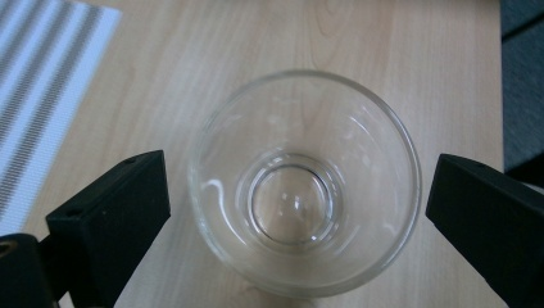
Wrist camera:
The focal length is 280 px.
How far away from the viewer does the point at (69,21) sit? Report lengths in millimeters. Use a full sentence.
The point at (69,21) appears at a camera distance of 211 mm.
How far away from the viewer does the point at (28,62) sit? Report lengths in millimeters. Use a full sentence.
The point at (28,62) appears at a camera distance of 201 mm.
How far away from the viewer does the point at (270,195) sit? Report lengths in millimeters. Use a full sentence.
The point at (270,195) appears at a camera distance of 171 mm.
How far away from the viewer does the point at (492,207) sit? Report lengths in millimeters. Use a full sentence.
The point at (492,207) appears at a camera distance of 70 mm.
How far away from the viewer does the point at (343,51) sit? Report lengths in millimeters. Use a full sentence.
The point at (343,51) appears at a camera distance of 201 mm.
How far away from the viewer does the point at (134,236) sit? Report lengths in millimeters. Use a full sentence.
The point at (134,236) appears at a camera distance of 73 mm.
